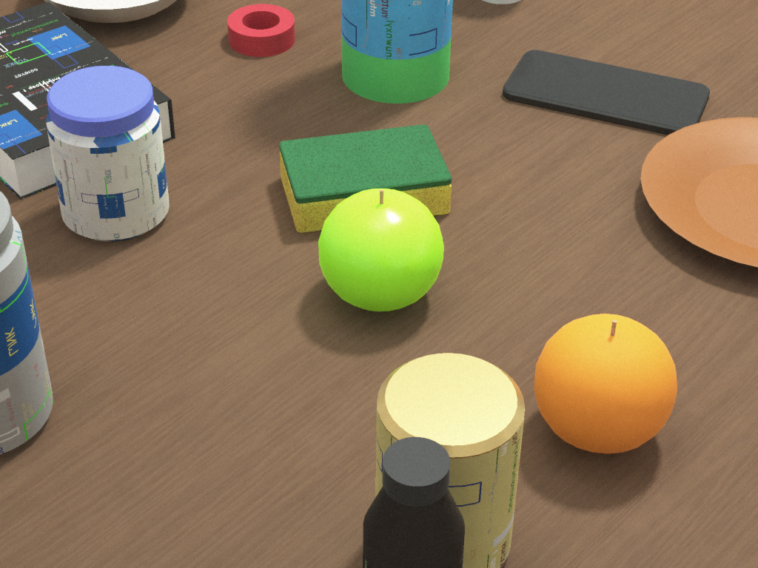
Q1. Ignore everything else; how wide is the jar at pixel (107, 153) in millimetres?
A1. 74

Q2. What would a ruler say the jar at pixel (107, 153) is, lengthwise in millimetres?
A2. 119

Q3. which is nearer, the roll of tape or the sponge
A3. sponge

